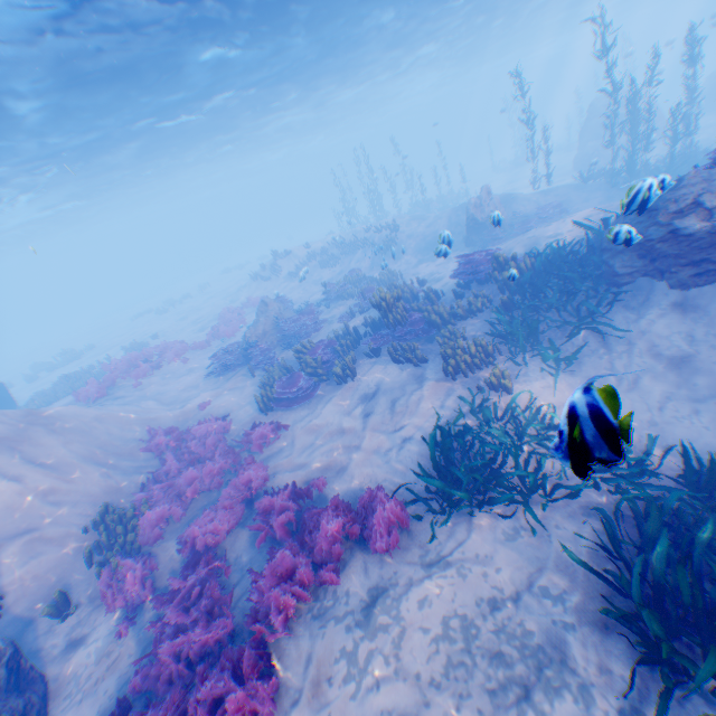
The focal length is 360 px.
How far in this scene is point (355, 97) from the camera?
39.3 meters

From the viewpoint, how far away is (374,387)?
35.8 feet

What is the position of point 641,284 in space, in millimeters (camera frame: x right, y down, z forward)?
(6950, -1796, 8773)

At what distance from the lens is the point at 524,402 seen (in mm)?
8266

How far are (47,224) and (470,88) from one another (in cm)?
7959

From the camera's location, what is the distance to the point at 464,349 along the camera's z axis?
407 inches

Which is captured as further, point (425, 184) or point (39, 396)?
point (425, 184)

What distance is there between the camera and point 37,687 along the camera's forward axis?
6.05m

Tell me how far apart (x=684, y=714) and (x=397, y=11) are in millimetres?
28996

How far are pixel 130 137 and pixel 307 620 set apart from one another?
3007 cm

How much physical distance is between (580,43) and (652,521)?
9954 cm

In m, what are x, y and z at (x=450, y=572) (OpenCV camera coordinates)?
(1.37, 3.17, 5.30)

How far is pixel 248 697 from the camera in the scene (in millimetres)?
4230

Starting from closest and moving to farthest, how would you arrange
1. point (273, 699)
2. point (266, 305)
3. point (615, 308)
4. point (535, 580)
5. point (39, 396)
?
point (273, 699)
point (535, 580)
point (615, 308)
point (266, 305)
point (39, 396)

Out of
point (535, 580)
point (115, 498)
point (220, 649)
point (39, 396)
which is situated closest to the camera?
point (535, 580)

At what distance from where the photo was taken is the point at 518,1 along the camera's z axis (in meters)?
27.7

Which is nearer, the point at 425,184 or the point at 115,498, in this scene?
the point at 115,498

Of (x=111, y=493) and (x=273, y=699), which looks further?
(x=111, y=493)

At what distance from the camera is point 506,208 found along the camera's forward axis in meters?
20.4

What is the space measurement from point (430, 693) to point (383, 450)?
15.9ft

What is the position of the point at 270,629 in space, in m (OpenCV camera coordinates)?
(-1.32, 4.09, 5.40)

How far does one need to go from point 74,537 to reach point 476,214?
1997 cm

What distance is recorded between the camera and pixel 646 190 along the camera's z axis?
608 centimetres
